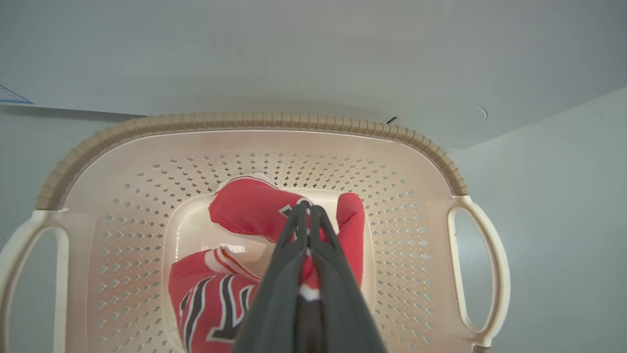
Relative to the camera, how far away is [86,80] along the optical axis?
168 millimetres

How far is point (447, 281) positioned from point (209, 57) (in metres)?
0.227

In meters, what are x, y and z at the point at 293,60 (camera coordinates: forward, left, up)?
(0.158, 0.014, 0.077)

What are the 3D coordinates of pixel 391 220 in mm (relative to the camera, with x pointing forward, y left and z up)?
(220, -71, -43)

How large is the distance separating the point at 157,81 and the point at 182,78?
0.81 inches

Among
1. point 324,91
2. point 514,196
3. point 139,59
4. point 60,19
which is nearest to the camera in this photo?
point 60,19

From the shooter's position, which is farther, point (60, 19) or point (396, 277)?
point (396, 277)

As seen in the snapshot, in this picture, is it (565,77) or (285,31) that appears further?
(565,77)

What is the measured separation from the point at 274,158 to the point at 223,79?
0.242ft

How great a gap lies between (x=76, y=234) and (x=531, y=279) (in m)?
0.585

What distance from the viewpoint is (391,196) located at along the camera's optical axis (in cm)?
21.2

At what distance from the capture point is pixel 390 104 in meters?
0.224

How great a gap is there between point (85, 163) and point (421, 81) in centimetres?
23.9

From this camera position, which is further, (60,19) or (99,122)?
(99,122)

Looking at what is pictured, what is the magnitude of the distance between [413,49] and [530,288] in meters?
0.450

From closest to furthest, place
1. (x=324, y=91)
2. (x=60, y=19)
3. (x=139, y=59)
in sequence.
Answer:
(x=60, y=19)
(x=139, y=59)
(x=324, y=91)

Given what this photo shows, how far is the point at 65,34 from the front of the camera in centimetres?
12.5

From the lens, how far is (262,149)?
189 millimetres

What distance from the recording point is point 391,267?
22.3 centimetres

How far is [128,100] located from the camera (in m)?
0.198

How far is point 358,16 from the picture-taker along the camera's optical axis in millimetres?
124

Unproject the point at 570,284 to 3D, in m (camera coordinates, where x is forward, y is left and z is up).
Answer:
(0.404, -0.466, -0.198)

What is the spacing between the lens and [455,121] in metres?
0.267
